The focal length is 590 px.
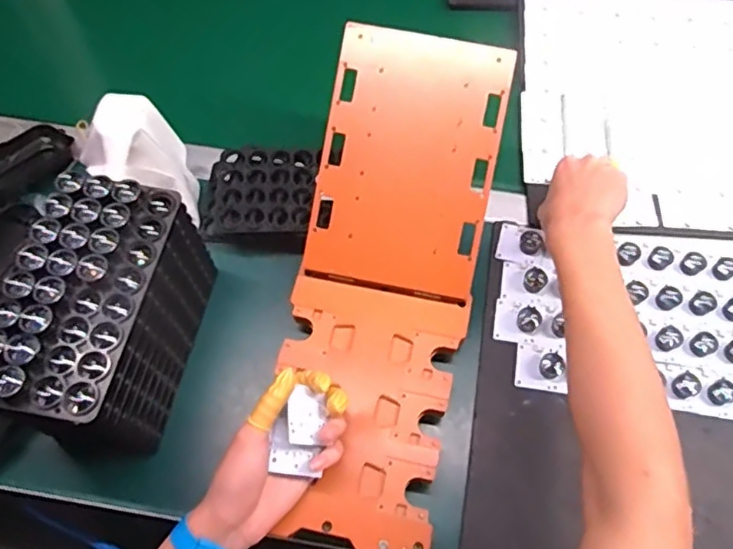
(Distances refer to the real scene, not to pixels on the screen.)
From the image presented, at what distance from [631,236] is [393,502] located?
37.5cm

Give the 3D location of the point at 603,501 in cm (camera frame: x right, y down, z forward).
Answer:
(14.7, 14.1, 35.7)

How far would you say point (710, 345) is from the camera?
55.0 centimetres

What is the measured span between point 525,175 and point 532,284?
136 millimetres

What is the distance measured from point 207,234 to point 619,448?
1.497ft

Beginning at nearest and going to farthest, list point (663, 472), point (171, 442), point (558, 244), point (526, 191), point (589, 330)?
point (663, 472), point (589, 330), point (558, 244), point (171, 442), point (526, 191)

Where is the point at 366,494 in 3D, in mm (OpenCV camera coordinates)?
(0, 184, 489)

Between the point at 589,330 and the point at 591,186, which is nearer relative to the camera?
the point at 589,330

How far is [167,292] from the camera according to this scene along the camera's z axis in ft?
1.673

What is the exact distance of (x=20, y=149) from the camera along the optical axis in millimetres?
660

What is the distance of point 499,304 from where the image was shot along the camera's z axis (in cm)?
59.1

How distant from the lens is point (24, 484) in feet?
1.747

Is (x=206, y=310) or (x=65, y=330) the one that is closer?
(x=65, y=330)

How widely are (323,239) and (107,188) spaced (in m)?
0.187

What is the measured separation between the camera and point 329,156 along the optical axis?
22.01 inches

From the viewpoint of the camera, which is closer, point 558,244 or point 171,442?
point 558,244

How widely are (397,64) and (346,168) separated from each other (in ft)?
0.354

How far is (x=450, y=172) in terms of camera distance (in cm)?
54.8

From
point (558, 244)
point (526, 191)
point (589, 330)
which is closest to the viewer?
point (589, 330)

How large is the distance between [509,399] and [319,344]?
18.6 centimetres

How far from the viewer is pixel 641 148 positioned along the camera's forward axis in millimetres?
688

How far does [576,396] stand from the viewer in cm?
42.3

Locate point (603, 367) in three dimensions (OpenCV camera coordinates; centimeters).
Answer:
(17.1, 6.7, 41.8)
